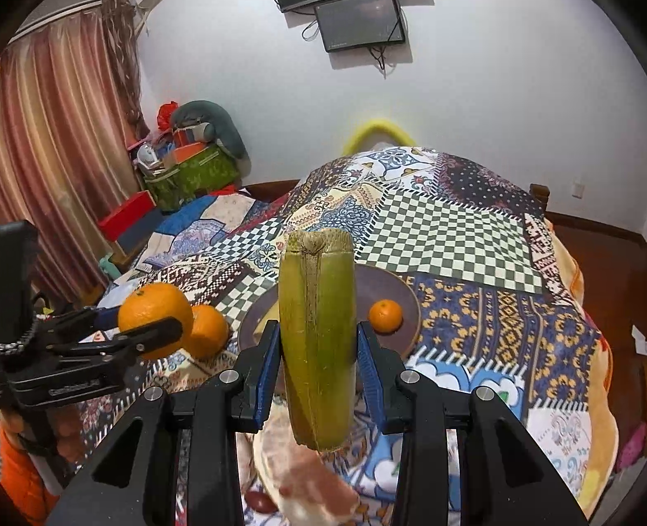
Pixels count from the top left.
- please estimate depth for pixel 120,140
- 122.8 centimetres.
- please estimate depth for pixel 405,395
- 7.0 centimetres.
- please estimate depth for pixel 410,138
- 116.5 centimetres.
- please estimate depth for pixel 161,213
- 99.0 centimetres.
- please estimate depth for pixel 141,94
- 130.8 centimetres.
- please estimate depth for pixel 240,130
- 144.2 centimetres.
